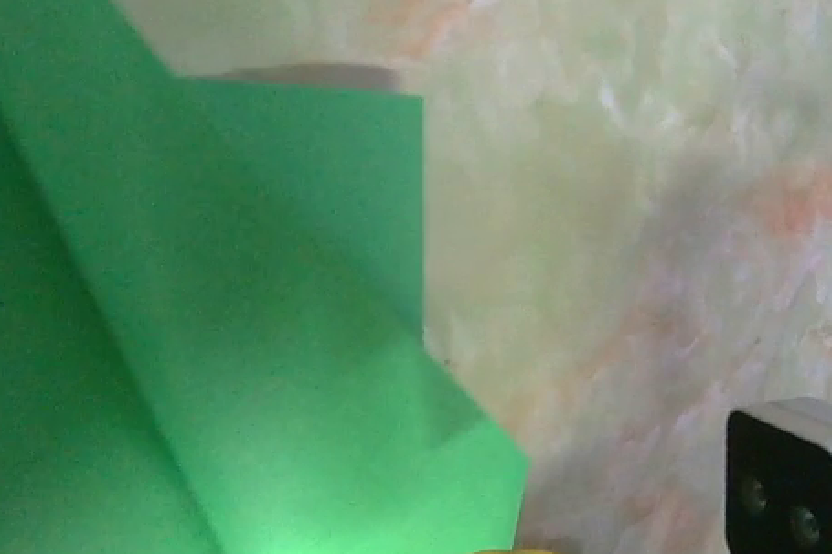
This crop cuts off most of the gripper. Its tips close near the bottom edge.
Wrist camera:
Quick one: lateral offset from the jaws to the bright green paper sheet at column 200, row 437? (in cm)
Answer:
4.9 cm to the left
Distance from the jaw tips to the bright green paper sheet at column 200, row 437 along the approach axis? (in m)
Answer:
0.019 m
